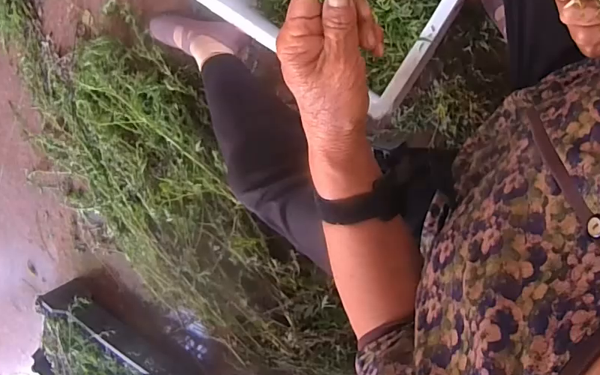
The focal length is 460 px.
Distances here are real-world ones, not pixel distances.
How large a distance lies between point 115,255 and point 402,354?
3.458 feet

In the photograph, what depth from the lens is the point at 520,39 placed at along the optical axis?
0.475m

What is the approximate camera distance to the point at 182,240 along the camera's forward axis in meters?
0.960

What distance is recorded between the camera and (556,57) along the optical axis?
45.0cm

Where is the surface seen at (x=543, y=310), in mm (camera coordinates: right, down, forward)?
(124, 69, 209)

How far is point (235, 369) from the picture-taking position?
115.9 cm

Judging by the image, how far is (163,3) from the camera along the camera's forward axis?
101.7 centimetres

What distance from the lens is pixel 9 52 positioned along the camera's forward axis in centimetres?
124.5

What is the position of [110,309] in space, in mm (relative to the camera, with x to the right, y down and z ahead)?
(-543, 378, 1243)

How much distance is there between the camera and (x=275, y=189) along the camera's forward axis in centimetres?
61.0

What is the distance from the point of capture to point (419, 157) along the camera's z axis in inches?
19.97

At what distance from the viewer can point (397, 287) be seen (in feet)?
1.206

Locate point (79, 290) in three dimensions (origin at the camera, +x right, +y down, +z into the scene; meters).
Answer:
(-0.650, 0.334, 1.251)
